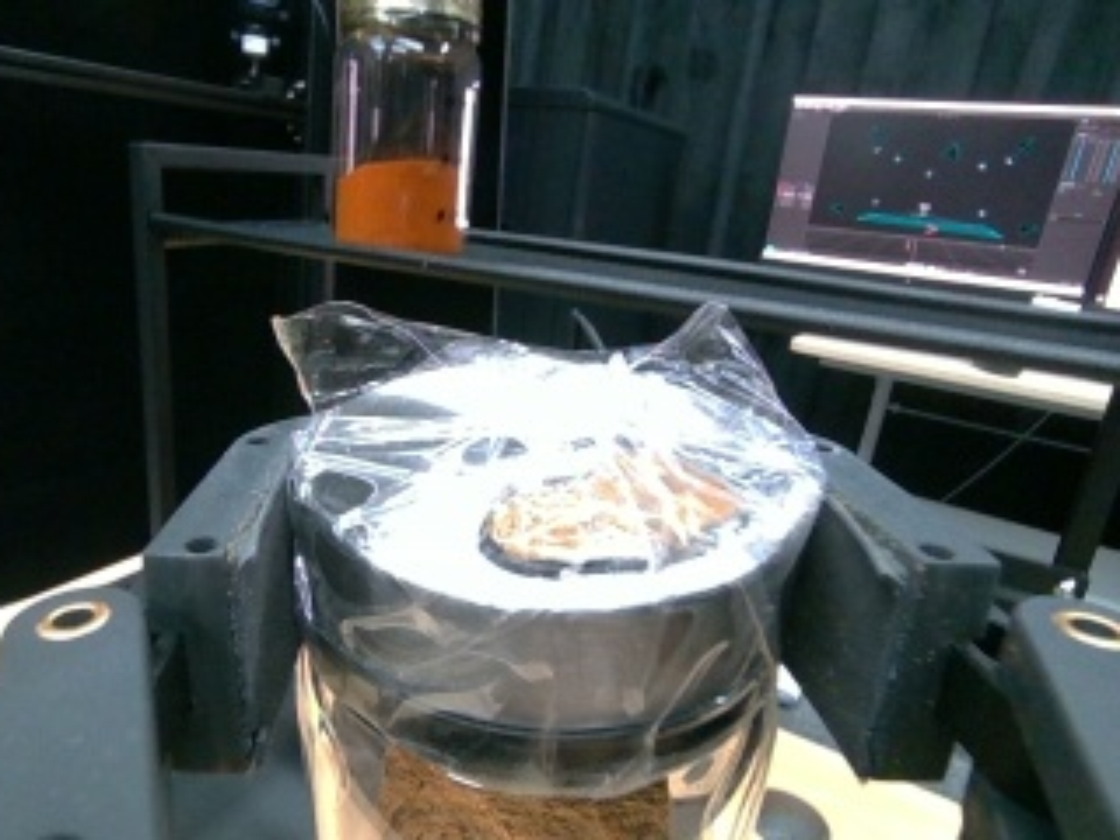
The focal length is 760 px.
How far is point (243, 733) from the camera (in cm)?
7.4
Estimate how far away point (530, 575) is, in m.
0.069
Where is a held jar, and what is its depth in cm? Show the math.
Location: (407, 120)
Edge pixels: (335, 120), (475, 127)
Size in pixels = √((475 - 335)² + (127 - 120)²) = 140 px
True size ≈ 5.4 cm
Distance from the camera = focal length · true size / size in pixels = 760 · 5.4 / 140 = 29.3 cm
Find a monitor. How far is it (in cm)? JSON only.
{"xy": [950, 173], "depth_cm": 159.3}
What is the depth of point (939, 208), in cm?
161.3
